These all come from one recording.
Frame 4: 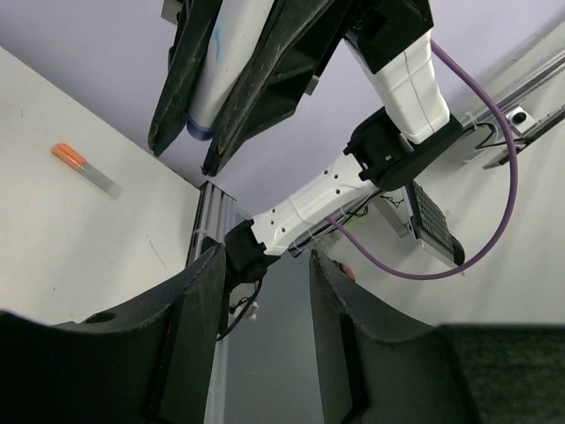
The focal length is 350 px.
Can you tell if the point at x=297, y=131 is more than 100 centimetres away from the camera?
No

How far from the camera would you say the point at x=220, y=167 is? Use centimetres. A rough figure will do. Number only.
11

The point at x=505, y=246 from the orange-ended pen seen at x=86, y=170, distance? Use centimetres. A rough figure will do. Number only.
128

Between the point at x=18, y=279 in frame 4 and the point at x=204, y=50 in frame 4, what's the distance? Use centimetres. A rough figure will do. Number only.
41

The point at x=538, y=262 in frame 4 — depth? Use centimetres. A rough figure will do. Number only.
123

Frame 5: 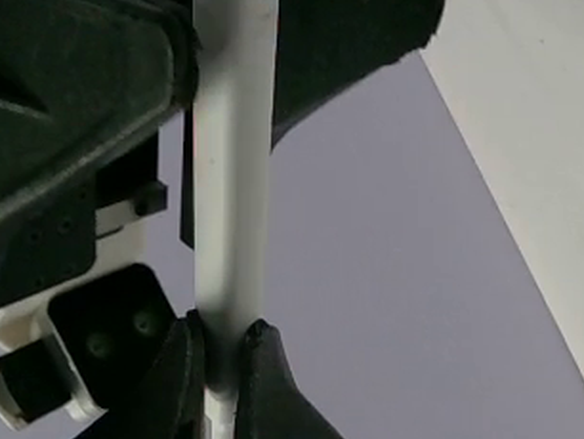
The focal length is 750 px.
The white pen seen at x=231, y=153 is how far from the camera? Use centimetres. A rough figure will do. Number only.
12

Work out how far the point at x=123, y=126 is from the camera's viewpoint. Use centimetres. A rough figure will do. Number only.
11

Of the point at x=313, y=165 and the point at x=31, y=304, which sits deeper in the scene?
point at x=313, y=165

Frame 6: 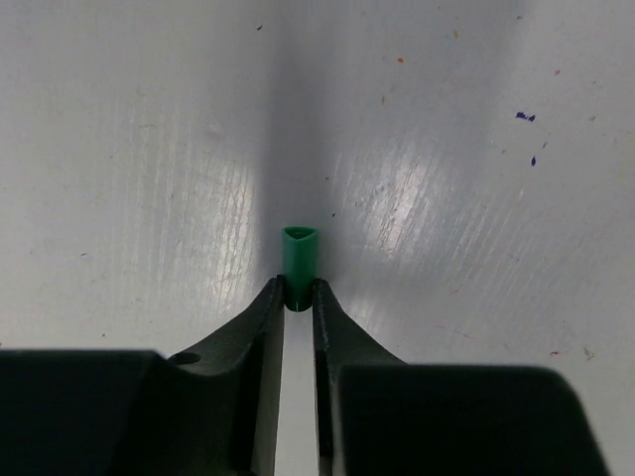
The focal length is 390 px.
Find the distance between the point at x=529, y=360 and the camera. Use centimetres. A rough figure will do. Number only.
17

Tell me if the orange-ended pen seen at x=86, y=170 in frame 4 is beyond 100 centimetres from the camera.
No

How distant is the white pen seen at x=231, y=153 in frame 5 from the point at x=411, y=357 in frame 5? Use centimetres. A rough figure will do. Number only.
56

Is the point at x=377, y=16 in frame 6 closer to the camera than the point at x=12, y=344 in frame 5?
Yes

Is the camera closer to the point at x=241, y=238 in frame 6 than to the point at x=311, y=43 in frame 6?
No

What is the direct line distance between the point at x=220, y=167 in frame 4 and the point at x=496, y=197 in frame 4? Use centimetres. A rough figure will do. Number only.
115

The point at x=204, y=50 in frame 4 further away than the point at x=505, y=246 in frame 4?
No

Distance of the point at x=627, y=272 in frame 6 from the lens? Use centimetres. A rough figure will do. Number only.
15

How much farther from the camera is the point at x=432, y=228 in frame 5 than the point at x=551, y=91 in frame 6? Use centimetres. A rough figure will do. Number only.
56

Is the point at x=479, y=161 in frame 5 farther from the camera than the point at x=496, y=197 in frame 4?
No

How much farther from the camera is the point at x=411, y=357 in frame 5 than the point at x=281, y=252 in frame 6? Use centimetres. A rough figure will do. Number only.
50

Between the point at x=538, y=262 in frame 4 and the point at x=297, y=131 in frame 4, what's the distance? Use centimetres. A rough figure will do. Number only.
106

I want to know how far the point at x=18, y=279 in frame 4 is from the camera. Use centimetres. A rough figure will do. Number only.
39

